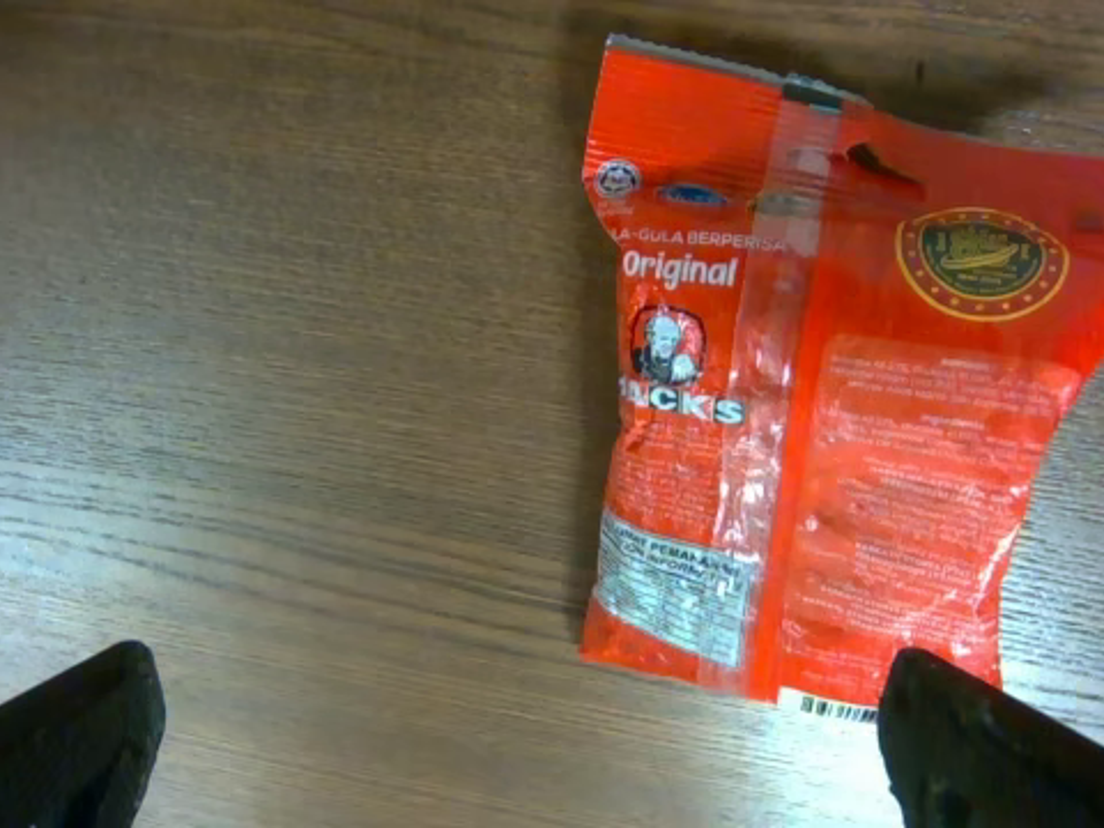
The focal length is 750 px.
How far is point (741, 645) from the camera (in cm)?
17.4
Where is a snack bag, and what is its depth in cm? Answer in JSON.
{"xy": [888, 274], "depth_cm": 14.0}
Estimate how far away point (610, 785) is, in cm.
24.7
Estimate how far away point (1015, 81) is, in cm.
16.3
